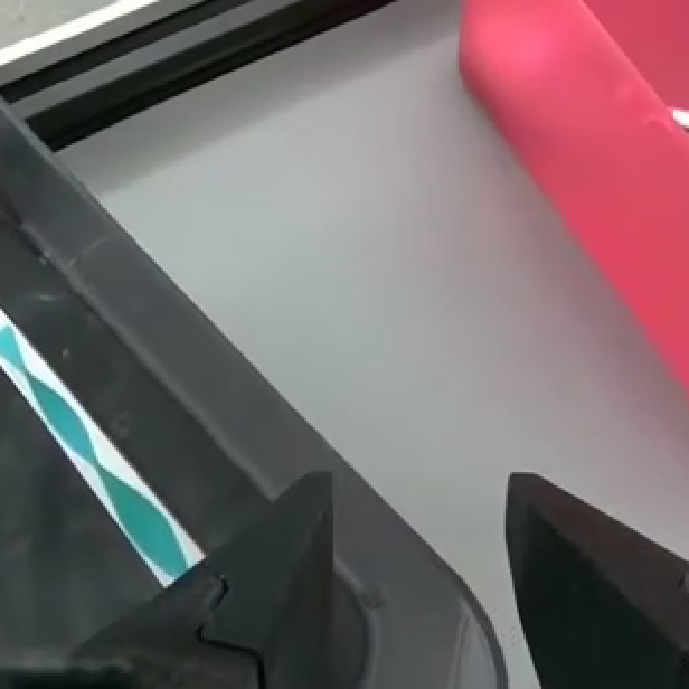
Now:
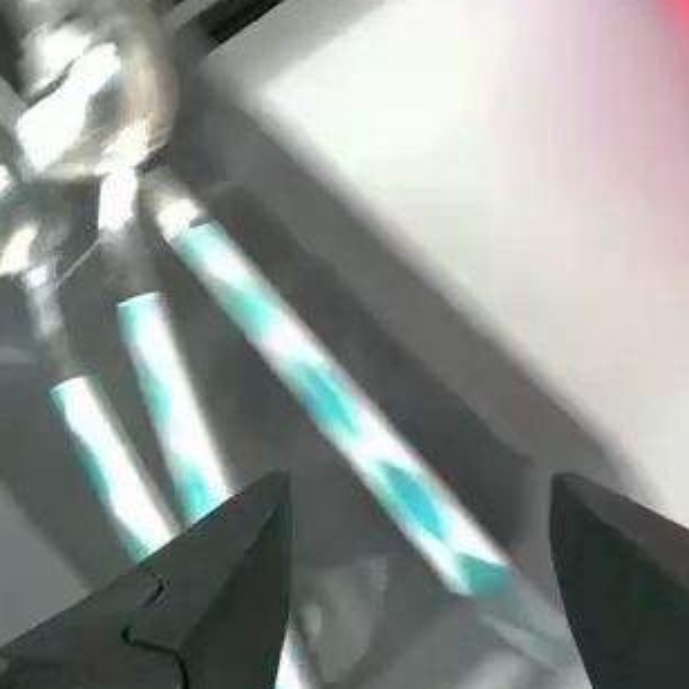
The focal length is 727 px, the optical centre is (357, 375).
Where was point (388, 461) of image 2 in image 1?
hidden
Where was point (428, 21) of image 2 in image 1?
[268, 160]
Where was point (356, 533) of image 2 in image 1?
out of view
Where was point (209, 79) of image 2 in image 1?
[36, 186]
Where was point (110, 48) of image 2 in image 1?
out of view
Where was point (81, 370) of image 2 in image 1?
out of view
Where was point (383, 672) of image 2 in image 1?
out of view
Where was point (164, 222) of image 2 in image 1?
out of view
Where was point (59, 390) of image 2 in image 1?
out of view
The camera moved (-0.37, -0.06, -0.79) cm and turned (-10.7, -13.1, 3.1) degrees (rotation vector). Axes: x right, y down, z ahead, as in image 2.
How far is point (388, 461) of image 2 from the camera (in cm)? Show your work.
In image 1: hidden, so can't triangulate
Depth ~ 18.3 cm
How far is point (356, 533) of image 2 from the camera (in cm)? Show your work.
In image 1: out of view, so can't triangulate
Depth ~ 20.9 cm
